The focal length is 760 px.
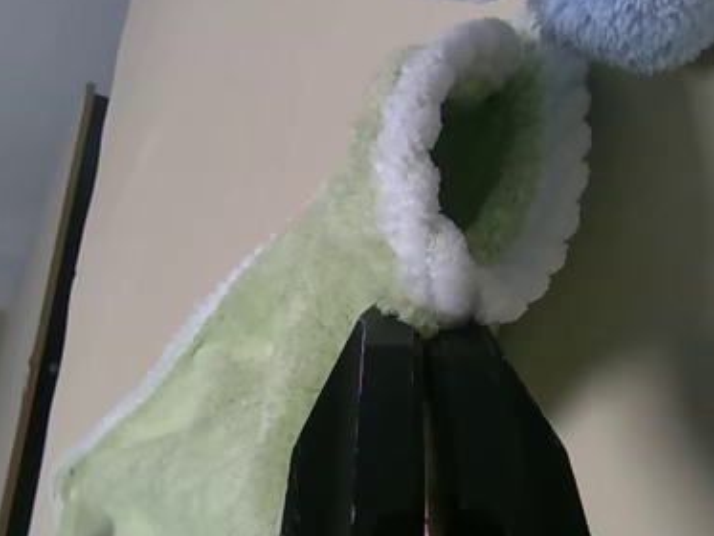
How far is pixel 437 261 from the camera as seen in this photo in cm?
11.5

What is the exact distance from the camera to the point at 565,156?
5.23 inches

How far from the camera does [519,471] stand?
0.084 metres

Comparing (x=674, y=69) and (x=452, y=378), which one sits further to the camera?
(x=674, y=69)

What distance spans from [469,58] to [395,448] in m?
0.074

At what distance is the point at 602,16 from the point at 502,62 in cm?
1.9

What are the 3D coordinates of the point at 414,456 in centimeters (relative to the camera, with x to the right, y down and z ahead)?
(0.7, 2.2, 8.8)

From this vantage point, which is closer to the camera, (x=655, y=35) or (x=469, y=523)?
(x=469, y=523)

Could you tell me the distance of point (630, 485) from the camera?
13.1cm

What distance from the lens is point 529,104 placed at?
0.137 m

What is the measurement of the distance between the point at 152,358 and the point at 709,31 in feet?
1.272

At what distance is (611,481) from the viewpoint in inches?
5.29

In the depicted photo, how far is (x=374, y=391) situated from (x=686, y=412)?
59mm

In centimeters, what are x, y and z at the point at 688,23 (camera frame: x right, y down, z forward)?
(5.7, -4.2, 13.0)

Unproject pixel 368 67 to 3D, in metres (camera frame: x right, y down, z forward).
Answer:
(0.004, -0.075, 0.282)

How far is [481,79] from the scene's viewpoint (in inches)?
5.26

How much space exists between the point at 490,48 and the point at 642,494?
82mm

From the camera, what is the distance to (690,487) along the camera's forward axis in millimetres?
120

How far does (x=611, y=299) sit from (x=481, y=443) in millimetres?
69

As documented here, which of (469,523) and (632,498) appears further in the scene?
(632,498)

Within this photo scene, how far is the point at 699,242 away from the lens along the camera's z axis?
0.431 ft
